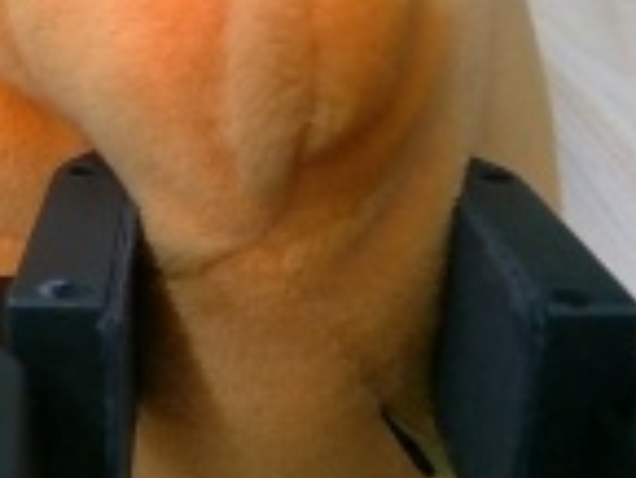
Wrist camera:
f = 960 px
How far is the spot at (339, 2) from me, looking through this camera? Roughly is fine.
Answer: The depth is 7 cm.
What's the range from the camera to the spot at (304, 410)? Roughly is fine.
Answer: Depth: 9 cm.
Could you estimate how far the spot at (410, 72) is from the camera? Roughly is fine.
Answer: It's 8 cm away.
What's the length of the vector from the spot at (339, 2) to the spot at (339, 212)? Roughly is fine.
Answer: That's roughly 2 cm.
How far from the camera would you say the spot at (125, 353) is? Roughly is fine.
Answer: I'd estimate 8 cm.
